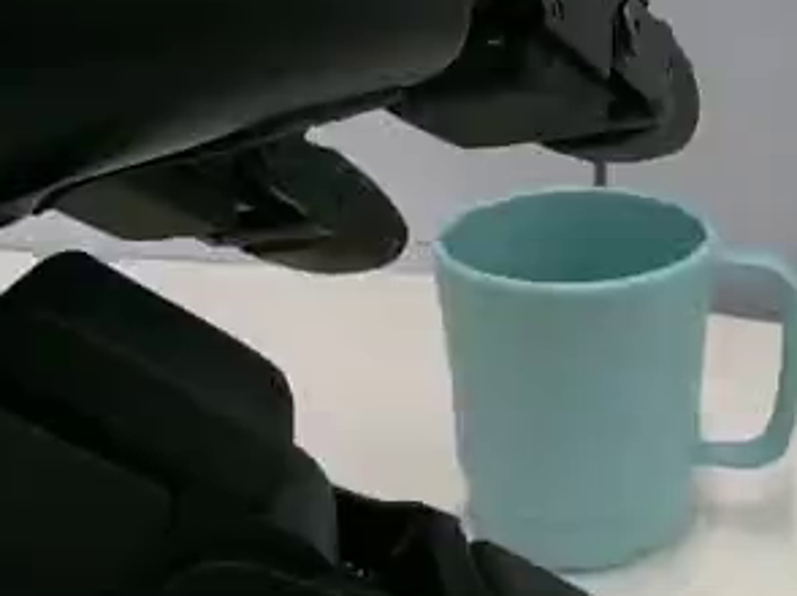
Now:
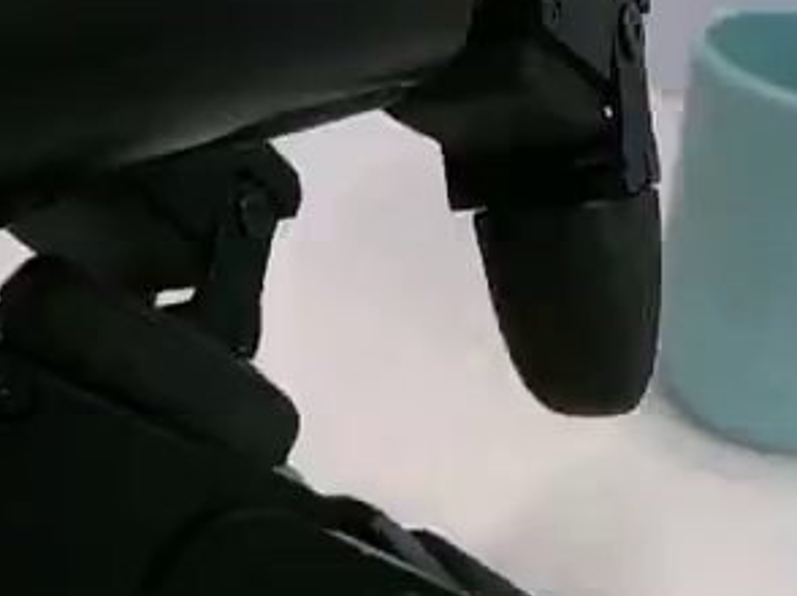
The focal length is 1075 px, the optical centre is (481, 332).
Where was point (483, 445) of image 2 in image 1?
out of view
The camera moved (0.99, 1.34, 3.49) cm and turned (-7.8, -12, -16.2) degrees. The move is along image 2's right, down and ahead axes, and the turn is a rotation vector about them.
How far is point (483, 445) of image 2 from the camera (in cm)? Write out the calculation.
Match in image 1: out of view, so can't triangulate
Depth ≈ 27.9 cm
